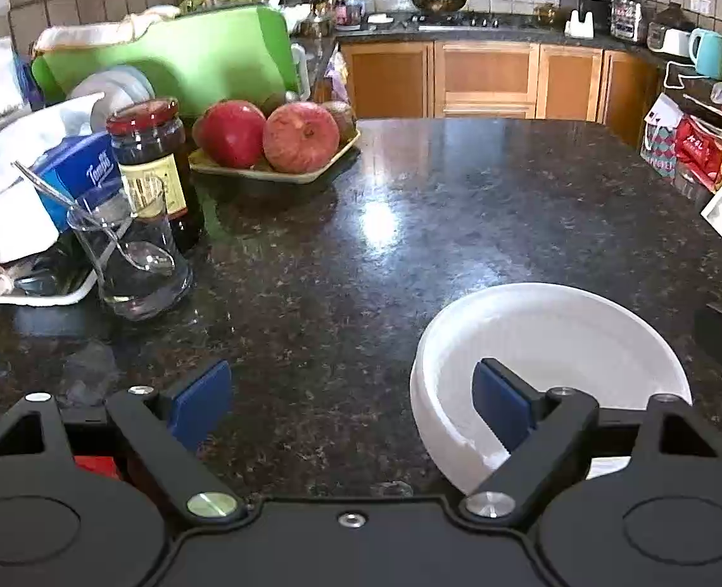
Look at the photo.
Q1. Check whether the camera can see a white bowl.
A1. yes

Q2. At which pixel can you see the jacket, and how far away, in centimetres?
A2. I'd need a view that shows the jacket, and this one doesn't.

